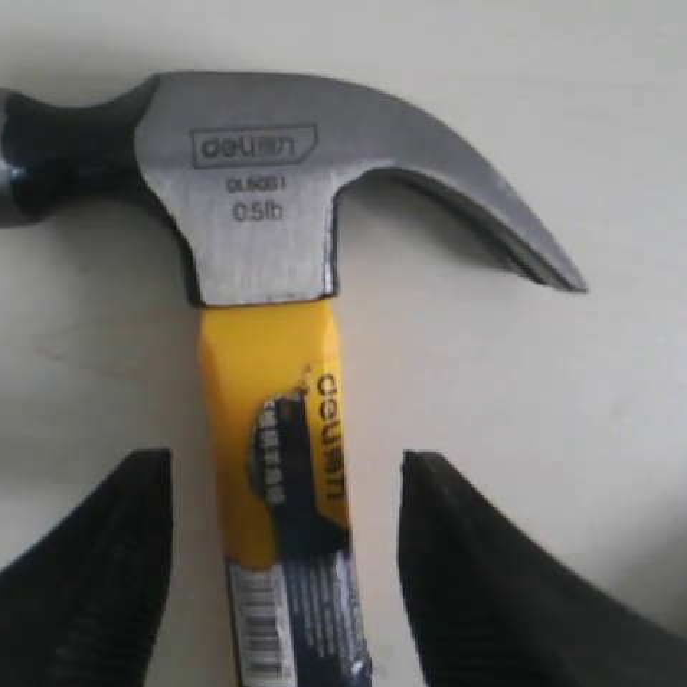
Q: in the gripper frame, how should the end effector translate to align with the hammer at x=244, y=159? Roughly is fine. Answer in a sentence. The planar move that aligns the end effector with the hammer at x=244, y=159 is 1cm left and 6cm up.
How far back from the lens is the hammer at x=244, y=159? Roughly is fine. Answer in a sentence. The hammer at x=244, y=159 appears at a camera distance of 11cm.
